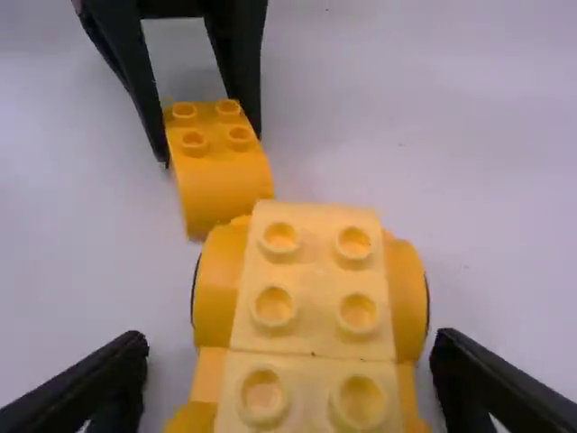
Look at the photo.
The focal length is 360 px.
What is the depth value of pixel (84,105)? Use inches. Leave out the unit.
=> 6.7
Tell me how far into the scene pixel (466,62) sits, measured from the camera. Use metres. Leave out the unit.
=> 0.208
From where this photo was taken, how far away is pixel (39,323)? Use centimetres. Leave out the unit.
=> 10.7
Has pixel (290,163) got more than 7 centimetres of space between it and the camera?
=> yep
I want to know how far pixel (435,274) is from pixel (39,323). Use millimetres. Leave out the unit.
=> 128
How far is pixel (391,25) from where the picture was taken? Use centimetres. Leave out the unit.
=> 23.3
